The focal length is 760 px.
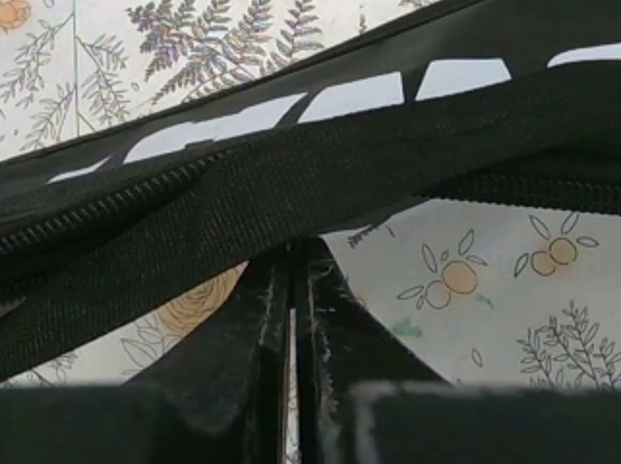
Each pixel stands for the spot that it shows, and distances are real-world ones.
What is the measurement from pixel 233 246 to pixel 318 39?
210 mm

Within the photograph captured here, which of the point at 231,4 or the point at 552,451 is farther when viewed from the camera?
the point at 231,4

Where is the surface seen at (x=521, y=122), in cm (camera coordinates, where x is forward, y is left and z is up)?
(12.4, -3.5, 1.8)

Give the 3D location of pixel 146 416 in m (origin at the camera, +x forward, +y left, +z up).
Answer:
(0.034, 0.007, -0.008)

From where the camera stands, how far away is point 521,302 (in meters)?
0.27

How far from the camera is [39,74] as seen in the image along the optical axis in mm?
341

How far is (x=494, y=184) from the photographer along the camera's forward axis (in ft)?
0.41

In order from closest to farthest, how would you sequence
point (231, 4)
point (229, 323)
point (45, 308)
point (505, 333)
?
point (229, 323) → point (45, 308) → point (505, 333) → point (231, 4)

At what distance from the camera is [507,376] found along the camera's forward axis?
260 mm

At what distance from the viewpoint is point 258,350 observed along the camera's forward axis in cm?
9.0

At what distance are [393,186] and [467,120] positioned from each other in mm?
18

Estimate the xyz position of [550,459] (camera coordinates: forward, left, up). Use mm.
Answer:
(33, -10, -9)

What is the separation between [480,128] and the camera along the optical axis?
0.405ft

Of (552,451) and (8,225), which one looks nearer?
(552,451)

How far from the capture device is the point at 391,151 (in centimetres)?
12.3

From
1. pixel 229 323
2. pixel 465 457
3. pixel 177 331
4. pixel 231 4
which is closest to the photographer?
pixel 465 457

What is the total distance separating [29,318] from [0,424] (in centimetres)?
9.9

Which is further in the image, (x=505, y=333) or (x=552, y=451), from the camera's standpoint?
(x=505, y=333)

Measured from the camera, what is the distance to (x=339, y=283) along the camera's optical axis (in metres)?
0.12

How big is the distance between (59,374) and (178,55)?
14.1 centimetres

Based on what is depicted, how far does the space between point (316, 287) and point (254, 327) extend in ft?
0.06

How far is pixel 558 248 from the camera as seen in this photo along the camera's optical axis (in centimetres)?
26.7

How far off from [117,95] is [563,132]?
0.796ft
